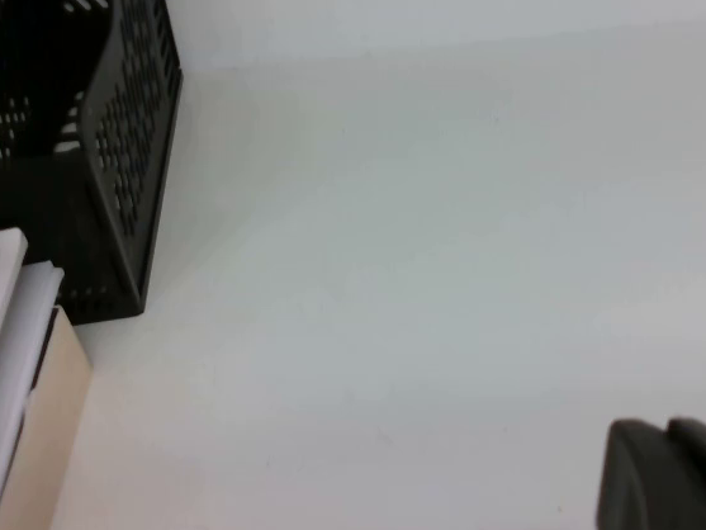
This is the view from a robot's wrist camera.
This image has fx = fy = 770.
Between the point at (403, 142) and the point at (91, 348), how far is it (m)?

0.222

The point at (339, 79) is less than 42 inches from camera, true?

yep

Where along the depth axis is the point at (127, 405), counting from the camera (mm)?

325

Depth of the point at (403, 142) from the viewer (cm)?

47.1

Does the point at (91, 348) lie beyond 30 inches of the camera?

nope

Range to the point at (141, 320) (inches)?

14.4

